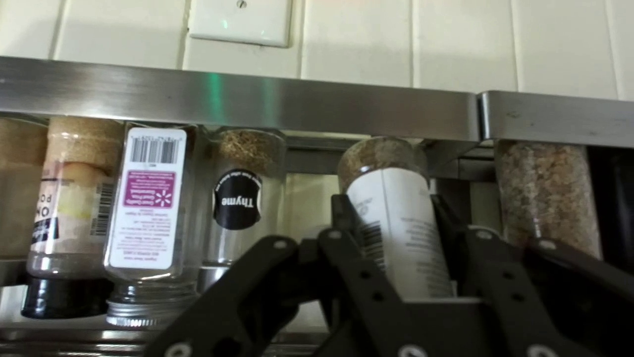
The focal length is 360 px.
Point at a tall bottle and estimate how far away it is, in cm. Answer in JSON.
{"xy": [152, 247], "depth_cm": 17.6}
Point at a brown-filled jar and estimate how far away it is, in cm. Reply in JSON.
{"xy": [549, 211], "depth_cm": 17.2}
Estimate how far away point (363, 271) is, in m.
0.098
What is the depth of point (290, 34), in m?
0.266
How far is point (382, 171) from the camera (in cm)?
15.2
